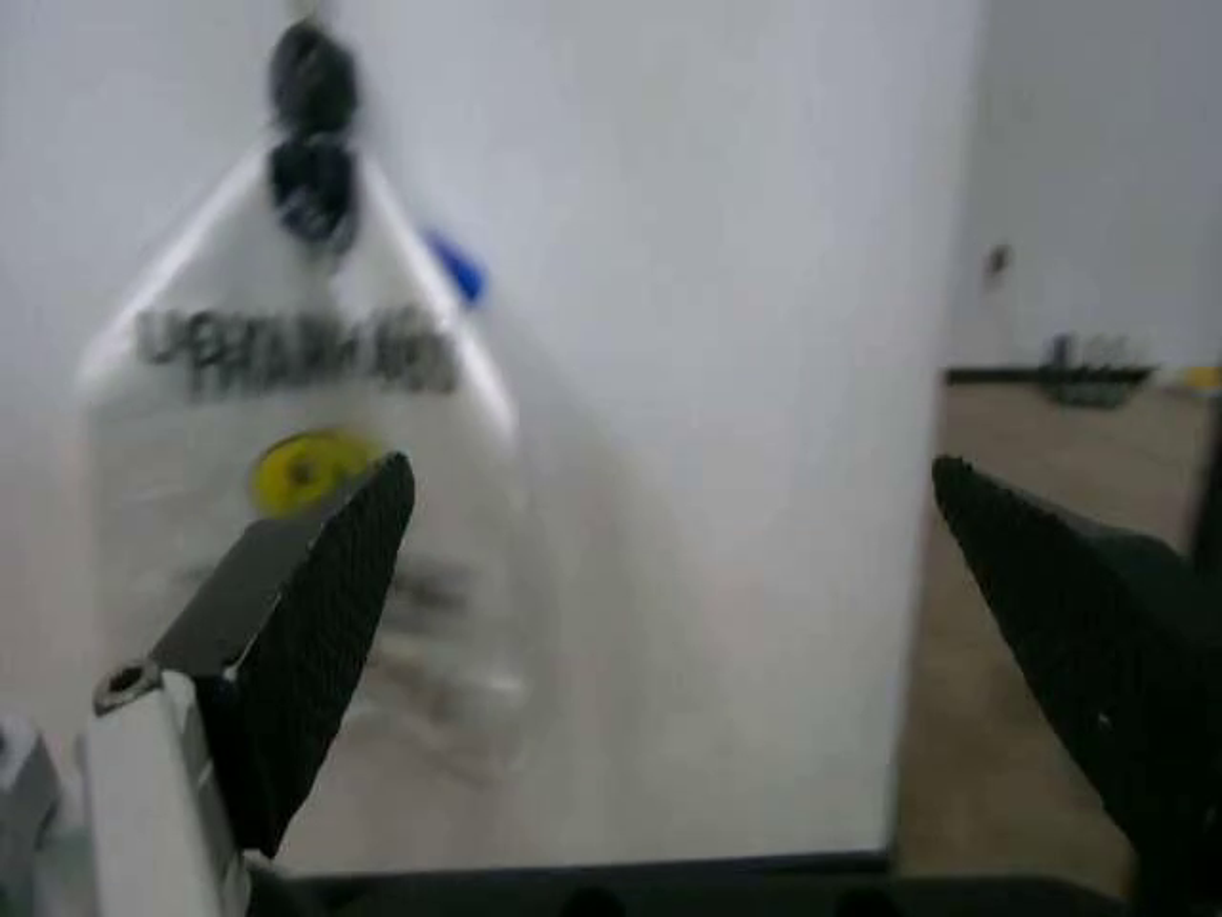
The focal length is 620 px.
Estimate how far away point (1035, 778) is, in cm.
80.9
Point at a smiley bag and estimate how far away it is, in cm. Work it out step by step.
Position in the image: (294, 342)
Opposite edges: (85, 420), (505, 388)
Size in pixels = √((505 - 85)² + (420 - 388)²) = 421 px
Real size ≈ 30.0 cm
Depth = focal length × real size / size in pixels = 620 × 30.0 / 421 = 44.2 cm
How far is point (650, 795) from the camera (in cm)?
60.4
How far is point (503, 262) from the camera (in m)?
0.49
